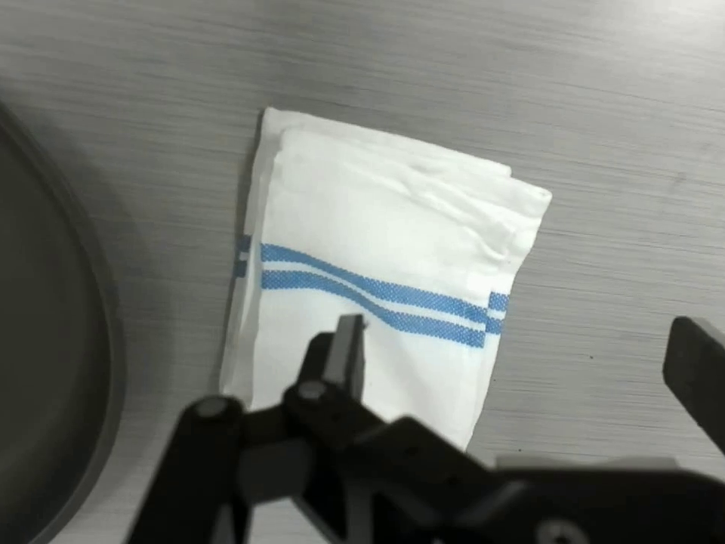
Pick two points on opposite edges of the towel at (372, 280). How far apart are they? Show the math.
Physical size ≈ 14.7 cm
Endpoints: (238, 252), (506, 308)
Apparent size = sqrt((506 - 238)^2 + (308 - 252)^2) = 274 px
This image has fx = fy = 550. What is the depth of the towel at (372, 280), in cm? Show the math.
Distance from the camera = focal length * physical size / apparent size = 550 * 14.7 / 274 = 29.5 cm
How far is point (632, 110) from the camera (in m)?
0.30
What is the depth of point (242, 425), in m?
0.10
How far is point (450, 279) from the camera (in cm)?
29.1
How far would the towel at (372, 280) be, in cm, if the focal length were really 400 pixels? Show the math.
Distance from the camera = focal length * physical size / apparent size = 400 * 14.7 / 274 = 21.5 cm
